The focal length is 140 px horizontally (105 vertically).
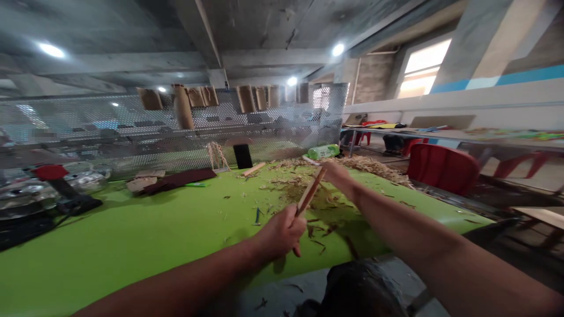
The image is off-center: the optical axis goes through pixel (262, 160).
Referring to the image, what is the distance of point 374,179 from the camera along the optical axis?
53.1cm

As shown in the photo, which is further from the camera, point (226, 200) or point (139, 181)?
point (139, 181)

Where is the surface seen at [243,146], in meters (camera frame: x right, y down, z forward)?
(-0.098, -0.101, 0.738)

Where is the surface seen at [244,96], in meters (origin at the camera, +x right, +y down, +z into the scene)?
(-0.078, -0.384, 0.634)

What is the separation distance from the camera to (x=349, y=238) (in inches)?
11.67

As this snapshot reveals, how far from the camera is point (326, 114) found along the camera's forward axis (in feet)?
2.54

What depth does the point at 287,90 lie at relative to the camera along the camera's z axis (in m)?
6.58

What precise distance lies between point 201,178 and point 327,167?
1.797 feet

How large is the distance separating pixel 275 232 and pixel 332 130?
2.648 feet

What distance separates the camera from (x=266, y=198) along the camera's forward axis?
0.47 m

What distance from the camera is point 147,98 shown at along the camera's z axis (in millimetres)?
547

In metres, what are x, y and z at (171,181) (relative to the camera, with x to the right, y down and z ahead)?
(-0.407, 0.126, 0.627)

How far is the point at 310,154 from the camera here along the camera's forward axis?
2.699 ft

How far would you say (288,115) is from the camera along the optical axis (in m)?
5.35

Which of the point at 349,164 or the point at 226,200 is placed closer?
the point at 226,200

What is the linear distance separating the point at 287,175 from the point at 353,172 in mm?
287

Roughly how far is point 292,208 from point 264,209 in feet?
0.52

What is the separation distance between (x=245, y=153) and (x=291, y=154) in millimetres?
332

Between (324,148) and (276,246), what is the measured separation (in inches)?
26.98

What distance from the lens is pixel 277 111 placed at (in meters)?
6.54
